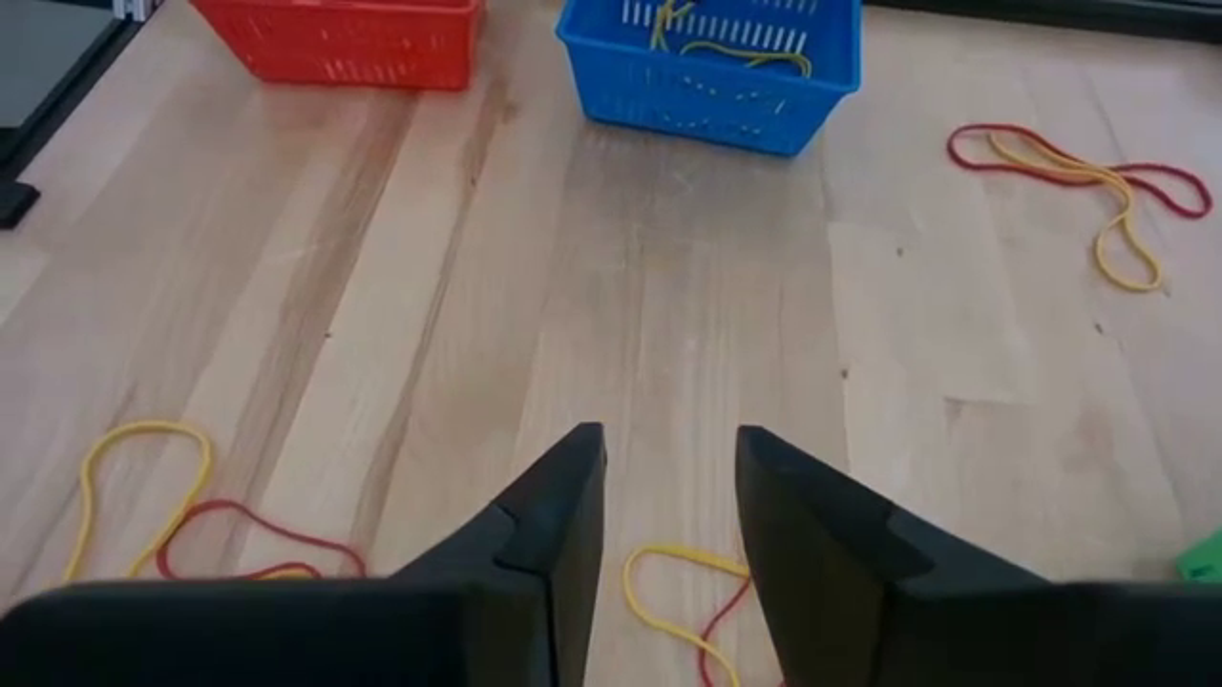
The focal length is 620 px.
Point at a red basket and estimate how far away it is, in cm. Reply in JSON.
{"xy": [302, 41], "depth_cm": 33.0}
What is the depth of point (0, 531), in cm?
22.9
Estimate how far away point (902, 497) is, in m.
0.256
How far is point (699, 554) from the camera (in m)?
0.239
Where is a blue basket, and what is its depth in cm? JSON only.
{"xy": [711, 98], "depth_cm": 32.0}
